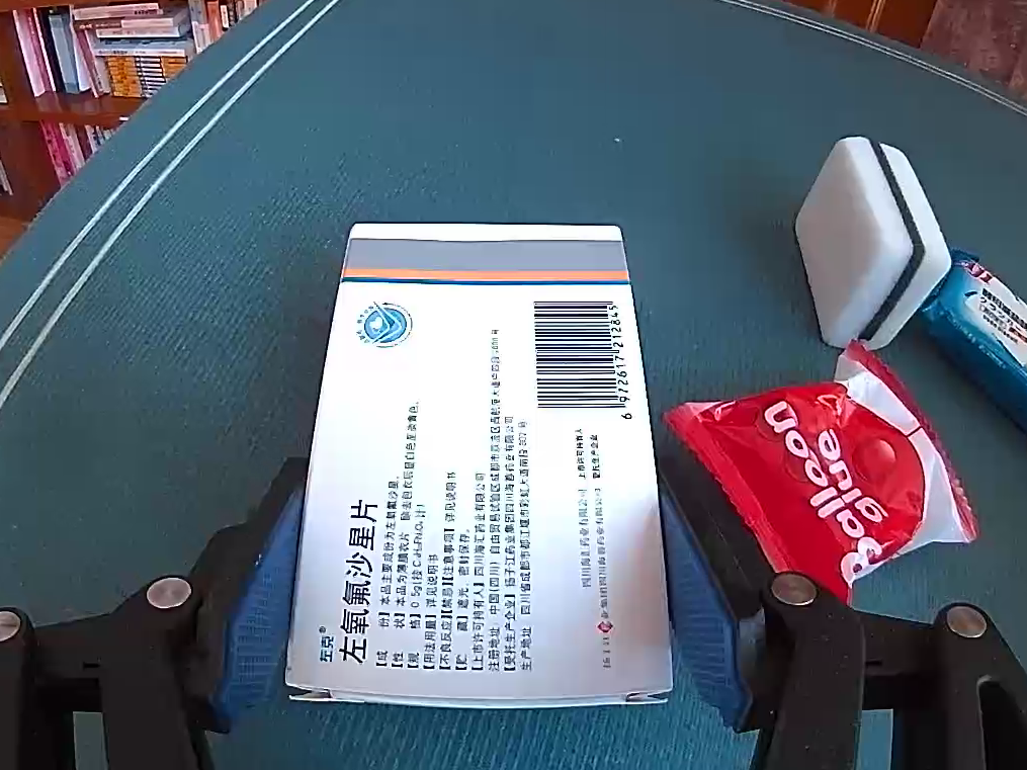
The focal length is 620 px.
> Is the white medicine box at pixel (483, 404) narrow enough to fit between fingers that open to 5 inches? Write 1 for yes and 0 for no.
1
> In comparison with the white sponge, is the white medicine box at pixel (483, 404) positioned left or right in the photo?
left
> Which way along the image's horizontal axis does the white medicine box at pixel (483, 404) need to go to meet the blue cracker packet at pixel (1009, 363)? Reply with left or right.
right
